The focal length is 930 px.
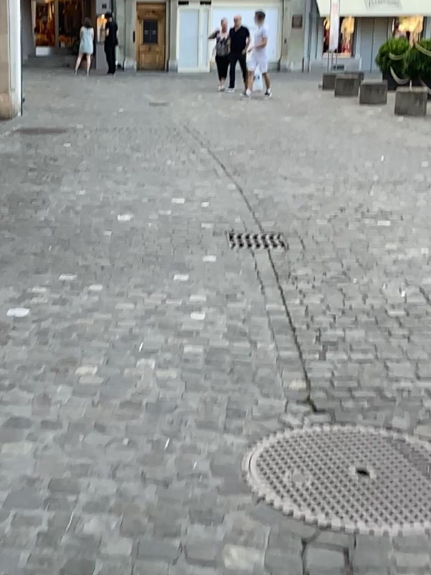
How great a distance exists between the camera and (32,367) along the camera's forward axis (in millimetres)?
3657

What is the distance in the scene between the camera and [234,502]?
2.70 metres

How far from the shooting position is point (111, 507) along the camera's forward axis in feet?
8.61

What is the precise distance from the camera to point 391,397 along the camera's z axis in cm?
353

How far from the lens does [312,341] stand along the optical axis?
416 centimetres

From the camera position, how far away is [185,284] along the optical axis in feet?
16.1

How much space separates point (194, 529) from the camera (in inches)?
100

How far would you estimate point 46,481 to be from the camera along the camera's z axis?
2748 millimetres
